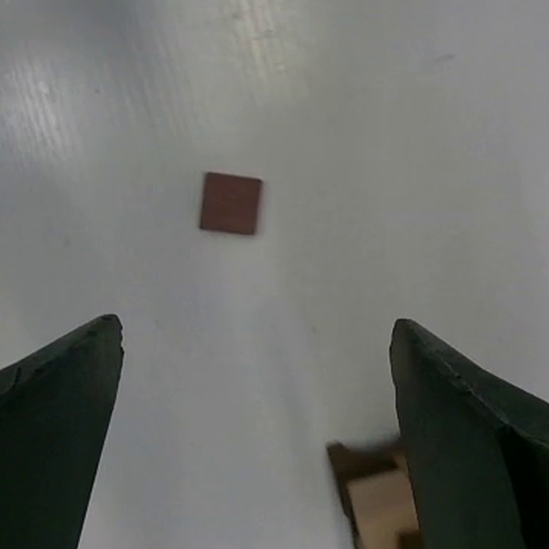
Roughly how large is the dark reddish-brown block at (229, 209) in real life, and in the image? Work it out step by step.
True size ≈ 3.0 cm
Edge pixels: (227, 231), (234, 175)
Apparent size = √((234 − 227)² + (231 − 175)²) = 56 px
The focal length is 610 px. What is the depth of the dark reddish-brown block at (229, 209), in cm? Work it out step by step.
Depth = focal length × true size ÷ apparent size = 610 × 3.0 ÷ 56 = 32.7 cm
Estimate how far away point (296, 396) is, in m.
0.348
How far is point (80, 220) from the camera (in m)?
0.315
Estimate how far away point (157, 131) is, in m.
0.310
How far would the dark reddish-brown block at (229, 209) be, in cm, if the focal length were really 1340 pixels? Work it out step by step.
Depth = focal length × true size ÷ apparent size = 1340 × 3.0 ÷ 56 = 71.8 cm
